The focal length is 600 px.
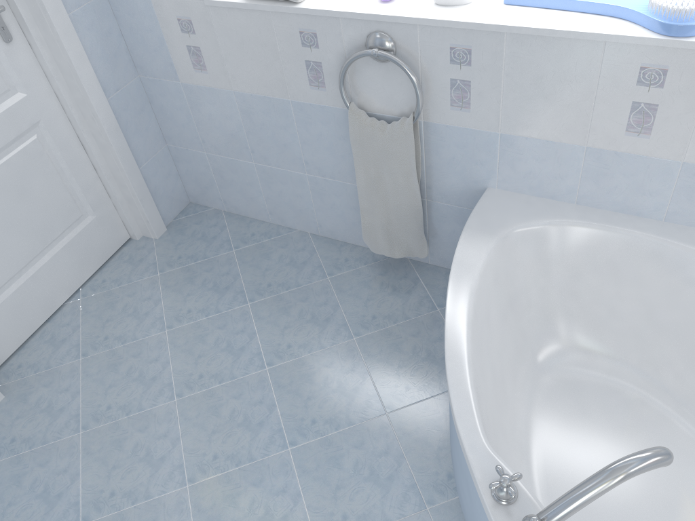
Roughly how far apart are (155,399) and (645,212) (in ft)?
5.66

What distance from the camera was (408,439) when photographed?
1894mm

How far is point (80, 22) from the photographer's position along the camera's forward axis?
2.14 metres

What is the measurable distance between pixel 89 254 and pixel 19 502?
104 cm

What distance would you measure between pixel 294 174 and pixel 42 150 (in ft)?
3.10

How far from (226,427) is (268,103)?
1.16 m

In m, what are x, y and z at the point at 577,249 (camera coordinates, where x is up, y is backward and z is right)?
(0.03, -1.87, 0.72)

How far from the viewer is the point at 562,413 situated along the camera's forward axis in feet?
6.12

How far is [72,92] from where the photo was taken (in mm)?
2249

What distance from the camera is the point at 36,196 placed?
2.28 metres

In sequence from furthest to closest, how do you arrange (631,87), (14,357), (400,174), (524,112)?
(14,357)
(400,174)
(524,112)
(631,87)

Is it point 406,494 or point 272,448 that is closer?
point 406,494

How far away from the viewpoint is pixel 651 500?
165 centimetres

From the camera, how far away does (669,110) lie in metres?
1.56

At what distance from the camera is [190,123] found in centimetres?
250

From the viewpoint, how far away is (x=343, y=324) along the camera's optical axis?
7.39 ft

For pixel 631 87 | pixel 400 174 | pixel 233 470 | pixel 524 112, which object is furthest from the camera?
pixel 400 174

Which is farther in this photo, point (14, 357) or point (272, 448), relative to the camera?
point (14, 357)

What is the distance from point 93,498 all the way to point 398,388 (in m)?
1.03

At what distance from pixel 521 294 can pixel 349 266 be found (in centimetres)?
77

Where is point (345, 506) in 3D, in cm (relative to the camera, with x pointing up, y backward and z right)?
(-72, -177, 0)

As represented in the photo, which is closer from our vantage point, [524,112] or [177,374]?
[524,112]

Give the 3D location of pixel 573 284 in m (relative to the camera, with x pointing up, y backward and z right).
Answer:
(-0.08, -1.92, 0.72)
